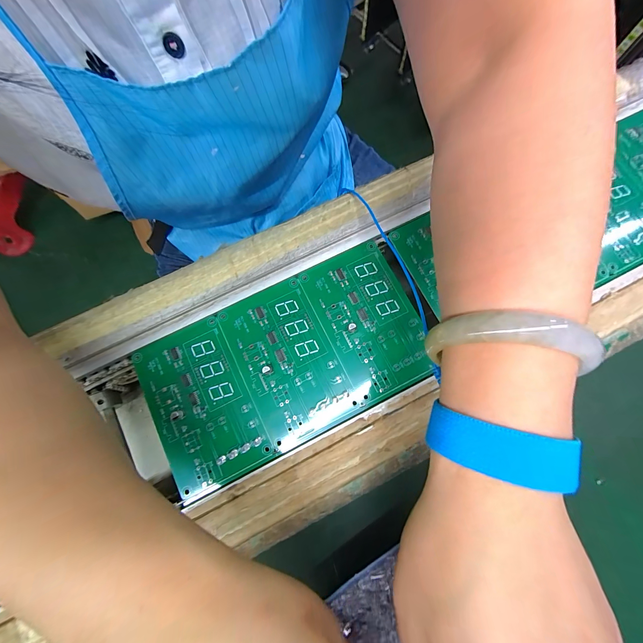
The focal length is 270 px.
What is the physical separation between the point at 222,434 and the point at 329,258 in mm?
167

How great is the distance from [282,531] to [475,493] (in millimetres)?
144

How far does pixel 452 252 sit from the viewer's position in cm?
14.2

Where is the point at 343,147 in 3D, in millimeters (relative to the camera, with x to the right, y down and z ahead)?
(31, -252, 393)

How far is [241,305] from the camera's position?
0.753 feet

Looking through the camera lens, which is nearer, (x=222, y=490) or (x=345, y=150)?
(x=222, y=490)

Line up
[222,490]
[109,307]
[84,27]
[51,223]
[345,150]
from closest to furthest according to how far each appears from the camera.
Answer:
[84,27]
[222,490]
[109,307]
[345,150]
[51,223]

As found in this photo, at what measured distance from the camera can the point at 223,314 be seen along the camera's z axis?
0.748 ft

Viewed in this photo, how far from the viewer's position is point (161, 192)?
0.725 ft

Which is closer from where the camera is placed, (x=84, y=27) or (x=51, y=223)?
(x=84, y=27)

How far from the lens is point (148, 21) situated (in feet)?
0.494

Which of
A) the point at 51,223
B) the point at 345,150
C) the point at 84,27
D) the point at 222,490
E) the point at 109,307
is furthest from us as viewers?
the point at 51,223

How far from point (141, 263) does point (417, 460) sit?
4.093ft

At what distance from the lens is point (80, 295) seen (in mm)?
840

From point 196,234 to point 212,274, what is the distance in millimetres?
159

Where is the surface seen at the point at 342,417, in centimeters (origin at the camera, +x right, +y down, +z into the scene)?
(1.7, 7.5, 21.3)

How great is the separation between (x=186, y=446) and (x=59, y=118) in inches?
8.94

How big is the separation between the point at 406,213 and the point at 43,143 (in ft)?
0.890

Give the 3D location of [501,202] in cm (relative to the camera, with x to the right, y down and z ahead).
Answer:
(7.8, -5.1, 11.7)

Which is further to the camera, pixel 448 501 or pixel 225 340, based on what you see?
pixel 225 340

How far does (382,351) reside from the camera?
0.724 ft

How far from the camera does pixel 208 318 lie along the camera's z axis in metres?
0.227

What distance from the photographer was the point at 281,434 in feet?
0.689
